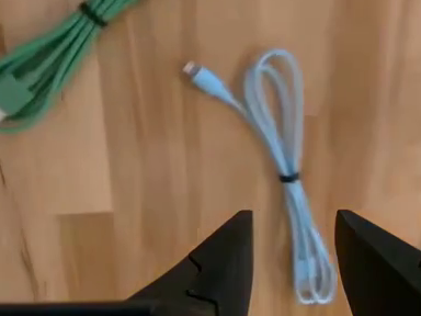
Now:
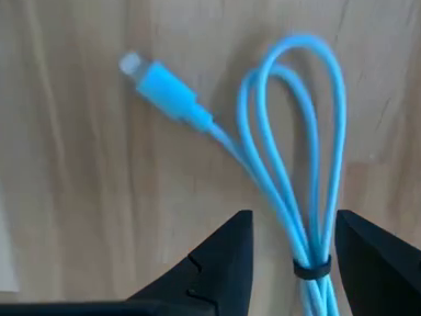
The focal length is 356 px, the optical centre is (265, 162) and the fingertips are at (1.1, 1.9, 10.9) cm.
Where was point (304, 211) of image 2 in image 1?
[283, 148]
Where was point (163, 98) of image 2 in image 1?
[206, 85]
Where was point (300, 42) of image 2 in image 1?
[276, 53]
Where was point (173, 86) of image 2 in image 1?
[211, 79]
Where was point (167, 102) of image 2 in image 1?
[207, 88]
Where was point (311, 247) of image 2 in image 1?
[288, 163]
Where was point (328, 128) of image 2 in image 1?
[292, 99]
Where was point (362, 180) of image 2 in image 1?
[313, 128]
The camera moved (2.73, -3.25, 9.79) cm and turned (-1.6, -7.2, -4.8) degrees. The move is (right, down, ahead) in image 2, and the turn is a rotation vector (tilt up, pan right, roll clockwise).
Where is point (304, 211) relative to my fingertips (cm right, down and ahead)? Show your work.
In image 1: (283, 148)
Lens distortion: small
With the camera's turn undone = (283, 148) rotated by (1.6, 7.2, 4.8) degrees = (330, 141)
Parallax in y = 141 - 211 = -70 px
Pixels from centre = 141 - 162 = -21 px
Depth = (focal length * move down - pixels from centre * move ahead) / parallax = (356 * (-3.25) - (-21) * 9.79) / (-70) = (-1157 - (-205.59)) / (-70) = -951.41 / (-70) = 13.6 cm
Right of the camera = (x - centre x) * depth / focal length = (304 - 265) * 13.6 / 356 = 1.5 cm
Down from the camera = (y - centre y) * depth / focal length = (211 - 162) * 13.6 / 356 = 1.9 cm
Offset = (right, down, depth) - fingertips = (1.5, 1.9, 13.6) - (1.1, 1.9, 10.9) = (0.4, 0.0, 2.7) cm
Would the fingertips close on that exact spot? no
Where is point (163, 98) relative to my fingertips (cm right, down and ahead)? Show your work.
In image 1: (206, 85)
Lens distortion: small
With the camera's turn undone = (206, 85) rotated by (1.6, 7.2, 4.8) degrees = (258, 73)
Parallax in x = 258 - 163 = 95 px
Pixels from centre = 258 - 265 = -7 px
Depth = (focal length * move right - pixels from centre * move ahead) / parallax = (356 * 2.73 - (-7) * 9.79) / 95 = (971.88 - (-68.53)) / 95 = 1040.41 / 95 = 11.0 cm
Right of the camera = (x - centre x) * depth / focal length = (163 - 265) * 11.0 / 356 = -3.2 cm
Down from the camera = (y - centre y) * depth / focal length = (98 - 162) * 11.0 / 356 = -2.0 cm
Offset = (right, down, depth) - fingertips = (-3.2, -2.0, 11.0) - (1.1, 1.9, 10.9) = (-4.3, -3.9, 0.1) cm
Would the fingertips close on that exact spot? no
